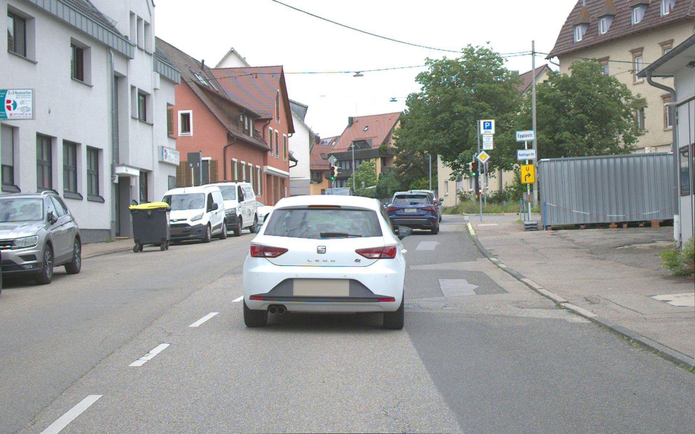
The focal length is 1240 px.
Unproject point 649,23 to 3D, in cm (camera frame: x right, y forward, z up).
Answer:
(1939, 7907, 1198)

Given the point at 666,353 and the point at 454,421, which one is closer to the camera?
the point at 454,421

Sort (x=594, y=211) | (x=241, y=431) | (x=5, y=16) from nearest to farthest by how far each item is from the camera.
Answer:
(x=241, y=431), (x=5, y=16), (x=594, y=211)

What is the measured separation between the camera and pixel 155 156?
4755cm

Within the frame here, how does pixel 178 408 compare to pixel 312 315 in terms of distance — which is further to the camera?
pixel 312 315

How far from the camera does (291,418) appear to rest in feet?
27.2

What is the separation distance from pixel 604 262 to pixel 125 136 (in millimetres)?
23061

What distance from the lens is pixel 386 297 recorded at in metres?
12.4

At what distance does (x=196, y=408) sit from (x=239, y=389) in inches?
30.5

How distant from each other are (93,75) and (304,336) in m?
30.2

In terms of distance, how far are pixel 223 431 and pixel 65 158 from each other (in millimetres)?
30716

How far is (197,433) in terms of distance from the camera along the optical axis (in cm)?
774

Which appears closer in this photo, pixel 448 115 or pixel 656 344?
pixel 656 344

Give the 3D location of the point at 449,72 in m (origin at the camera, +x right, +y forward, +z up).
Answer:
(6.71, 79.82, 8.94)

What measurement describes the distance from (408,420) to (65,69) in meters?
30.9

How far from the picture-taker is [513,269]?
23.3 m

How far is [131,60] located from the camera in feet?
146

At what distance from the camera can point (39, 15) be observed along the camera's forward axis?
35504 mm

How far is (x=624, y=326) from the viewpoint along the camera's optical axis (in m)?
13.8

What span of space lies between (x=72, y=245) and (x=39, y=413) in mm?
14439

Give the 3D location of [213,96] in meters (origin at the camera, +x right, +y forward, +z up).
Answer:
(-6.82, 64.13, 5.97)

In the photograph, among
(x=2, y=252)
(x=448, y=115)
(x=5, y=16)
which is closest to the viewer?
(x=2, y=252)

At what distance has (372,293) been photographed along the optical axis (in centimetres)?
1234
